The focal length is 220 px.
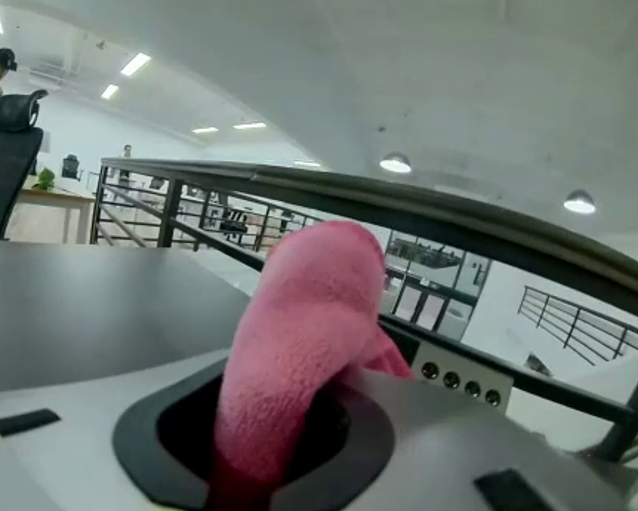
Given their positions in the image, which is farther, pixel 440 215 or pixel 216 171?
pixel 216 171

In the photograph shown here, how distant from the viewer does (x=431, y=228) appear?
371mm

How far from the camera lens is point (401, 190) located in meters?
0.378

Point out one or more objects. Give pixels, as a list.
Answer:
- cloth (296,338)
- keypad (455,379)

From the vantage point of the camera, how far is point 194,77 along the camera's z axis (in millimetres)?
1776

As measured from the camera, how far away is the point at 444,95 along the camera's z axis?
2.973 meters

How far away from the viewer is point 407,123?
3937 mm

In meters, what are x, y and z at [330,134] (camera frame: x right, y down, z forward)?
(0.314, -2.328, 4.045)

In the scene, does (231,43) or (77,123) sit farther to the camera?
(77,123)

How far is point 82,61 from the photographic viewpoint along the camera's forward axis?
2.095m

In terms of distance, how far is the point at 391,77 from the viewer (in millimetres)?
2916

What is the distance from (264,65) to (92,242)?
9.521 feet

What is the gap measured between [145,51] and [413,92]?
148.09 inches

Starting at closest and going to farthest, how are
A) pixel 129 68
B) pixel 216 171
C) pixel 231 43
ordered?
pixel 216 171 → pixel 231 43 → pixel 129 68

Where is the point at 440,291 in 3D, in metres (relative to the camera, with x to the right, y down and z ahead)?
(3.929, 1.154, 7.152)

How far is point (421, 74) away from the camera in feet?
8.878

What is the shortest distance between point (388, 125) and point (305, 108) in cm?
186.7

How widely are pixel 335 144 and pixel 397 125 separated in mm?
1301
